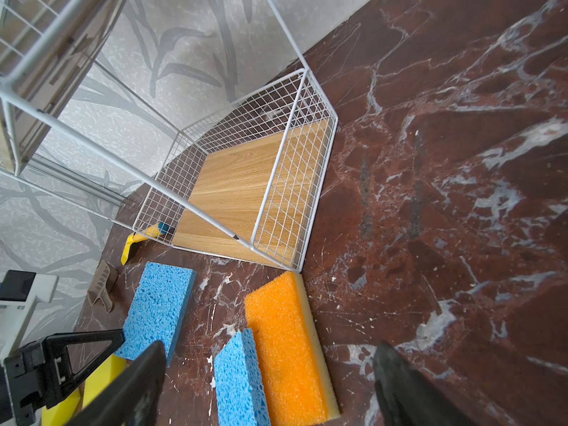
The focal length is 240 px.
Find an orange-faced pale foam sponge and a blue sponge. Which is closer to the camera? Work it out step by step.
Orange-faced pale foam sponge: at (298, 386), depth ~ 19.7 cm
Blue sponge: at (153, 321), depth ~ 33.3 cm
Comparison: 19.7 < 33.3
Closer to the camera: orange-faced pale foam sponge
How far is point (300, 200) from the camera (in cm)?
28.7
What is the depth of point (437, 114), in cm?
23.5
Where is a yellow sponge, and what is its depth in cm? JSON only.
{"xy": [113, 366], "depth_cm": 39.8}
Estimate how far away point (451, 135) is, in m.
0.219
